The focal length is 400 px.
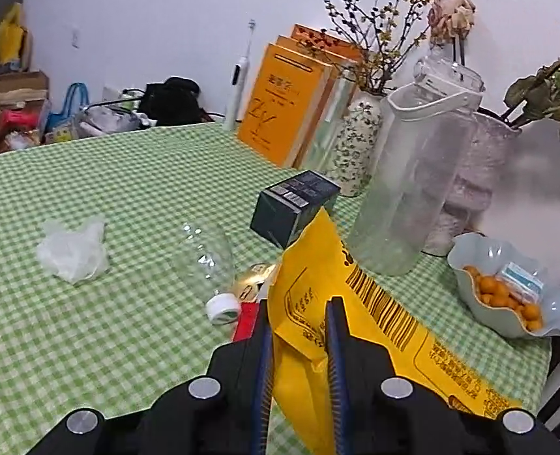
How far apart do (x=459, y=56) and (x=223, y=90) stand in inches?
24.04

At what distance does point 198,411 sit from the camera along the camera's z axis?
2.78 inches

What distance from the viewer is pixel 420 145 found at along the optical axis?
442 mm

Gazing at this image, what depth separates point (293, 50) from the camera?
698 millimetres

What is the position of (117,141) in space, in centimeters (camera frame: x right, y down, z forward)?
(-28.9, -14.9, 65.9)

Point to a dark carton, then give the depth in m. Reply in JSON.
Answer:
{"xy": [294, 206], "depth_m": 0.494}

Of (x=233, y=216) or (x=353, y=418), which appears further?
(x=233, y=216)

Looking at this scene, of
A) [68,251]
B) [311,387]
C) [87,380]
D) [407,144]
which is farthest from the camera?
[407,144]

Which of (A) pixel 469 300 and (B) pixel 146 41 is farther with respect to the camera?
(B) pixel 146 41

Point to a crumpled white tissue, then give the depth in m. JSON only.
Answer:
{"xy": [72, 246], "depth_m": 0.374}

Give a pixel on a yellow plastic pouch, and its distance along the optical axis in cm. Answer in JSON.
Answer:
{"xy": [407, 352], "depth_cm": 12.4}

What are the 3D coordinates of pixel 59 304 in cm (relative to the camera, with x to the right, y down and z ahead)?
(-20.8, 7.3, 33.3)

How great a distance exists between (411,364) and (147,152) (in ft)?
2.02

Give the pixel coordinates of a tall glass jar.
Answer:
(414, 178)

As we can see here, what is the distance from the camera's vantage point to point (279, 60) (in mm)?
716

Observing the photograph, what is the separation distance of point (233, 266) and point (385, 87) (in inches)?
16.48

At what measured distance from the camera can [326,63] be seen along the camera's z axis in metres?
0.67

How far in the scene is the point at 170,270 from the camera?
424 millimetres

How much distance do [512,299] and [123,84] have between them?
136.1 centimetres

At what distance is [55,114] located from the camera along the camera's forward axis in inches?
66.19

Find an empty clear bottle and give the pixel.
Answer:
(209, 263)

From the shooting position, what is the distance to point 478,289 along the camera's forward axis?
0.50 meters
